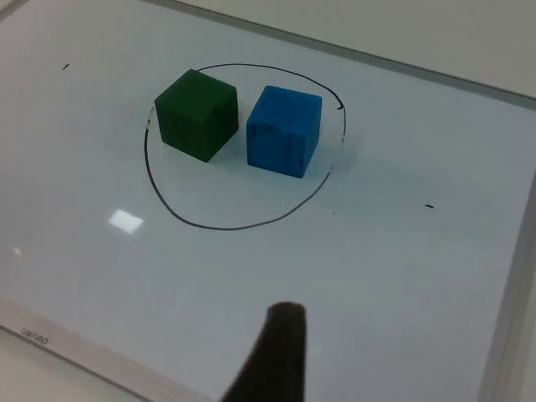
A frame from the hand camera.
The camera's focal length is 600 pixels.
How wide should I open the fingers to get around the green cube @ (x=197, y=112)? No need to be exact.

7 centimeters

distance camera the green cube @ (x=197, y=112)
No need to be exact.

48 centimeters

